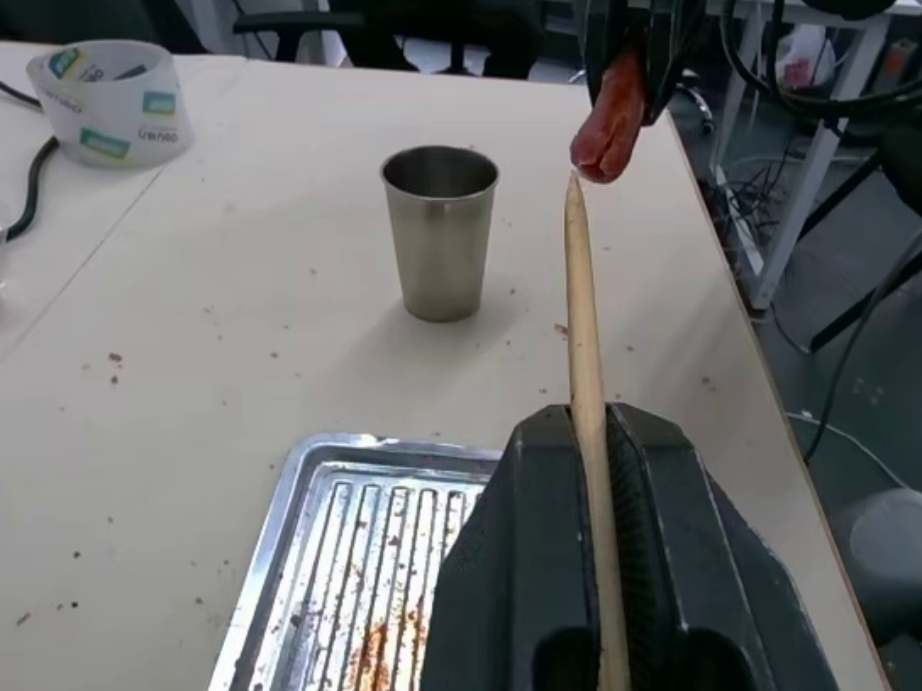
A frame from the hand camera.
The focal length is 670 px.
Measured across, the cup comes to 5.1 cm.
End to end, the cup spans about 9.7 cm.
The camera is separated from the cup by 34.3 cm.
